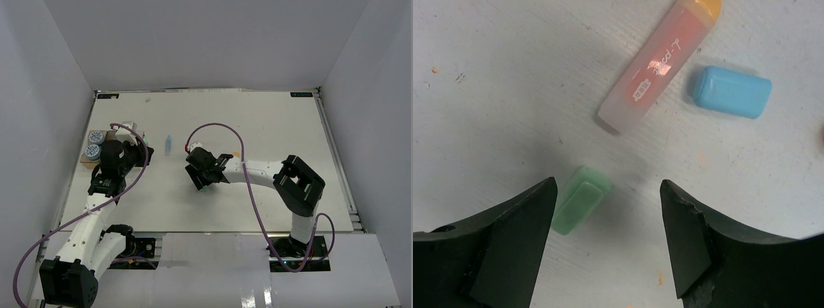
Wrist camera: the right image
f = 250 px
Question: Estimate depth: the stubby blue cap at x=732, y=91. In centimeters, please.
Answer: 13.8

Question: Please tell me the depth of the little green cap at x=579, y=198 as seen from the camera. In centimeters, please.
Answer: 15.3

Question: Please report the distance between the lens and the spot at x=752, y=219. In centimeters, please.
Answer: 18.8

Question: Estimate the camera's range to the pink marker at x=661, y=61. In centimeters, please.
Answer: 13.4

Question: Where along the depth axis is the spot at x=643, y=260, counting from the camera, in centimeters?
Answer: 19.4

